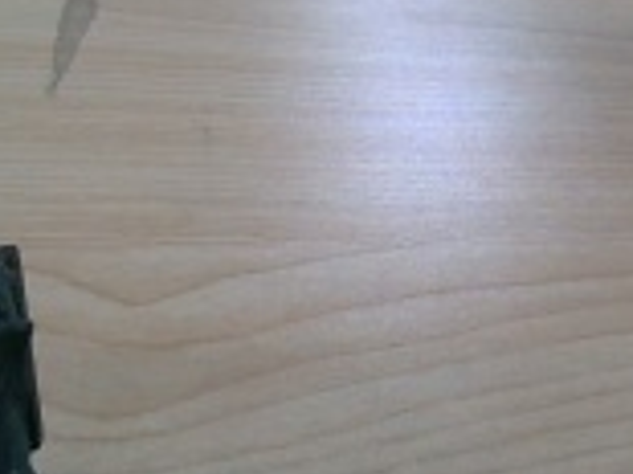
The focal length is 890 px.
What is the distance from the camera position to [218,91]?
0.707ft

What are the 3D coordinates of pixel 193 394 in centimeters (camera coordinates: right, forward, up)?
(-2.0, 14.8, -2.6)

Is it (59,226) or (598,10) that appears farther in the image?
(598,10)

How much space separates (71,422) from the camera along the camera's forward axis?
0.468ft

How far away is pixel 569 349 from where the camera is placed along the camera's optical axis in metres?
0.163

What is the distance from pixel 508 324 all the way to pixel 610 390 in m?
0.022

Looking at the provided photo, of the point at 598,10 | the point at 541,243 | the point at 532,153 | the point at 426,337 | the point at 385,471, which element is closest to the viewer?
the point at 385,471

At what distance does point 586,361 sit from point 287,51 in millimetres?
115

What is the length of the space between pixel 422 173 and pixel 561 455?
0.248 feet

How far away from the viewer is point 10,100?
205 millimetres

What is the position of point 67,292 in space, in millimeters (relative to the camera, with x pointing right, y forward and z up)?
(-45, 163, -10)

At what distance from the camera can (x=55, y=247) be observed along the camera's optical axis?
0.564 ft

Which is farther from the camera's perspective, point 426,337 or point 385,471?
point 426,337

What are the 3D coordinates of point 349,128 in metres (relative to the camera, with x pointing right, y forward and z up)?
(0.008, 0.209, 0.025)

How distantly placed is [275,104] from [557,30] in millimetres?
92

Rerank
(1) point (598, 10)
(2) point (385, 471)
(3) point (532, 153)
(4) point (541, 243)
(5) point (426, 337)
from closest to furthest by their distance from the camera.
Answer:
(2) point (385, 471) < (5) point (426, 337) < (4) point (541, 243) < (3) point (532, 153) < (1) point (598, 10)

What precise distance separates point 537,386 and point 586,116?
9.2 cm

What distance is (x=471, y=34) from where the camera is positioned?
24.7 cm

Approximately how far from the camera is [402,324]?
0.164m

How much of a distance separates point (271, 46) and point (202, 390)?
0.112m

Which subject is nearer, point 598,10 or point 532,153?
point 532,153

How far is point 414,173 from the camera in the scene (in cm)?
19.8

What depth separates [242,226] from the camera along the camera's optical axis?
7.10 inches
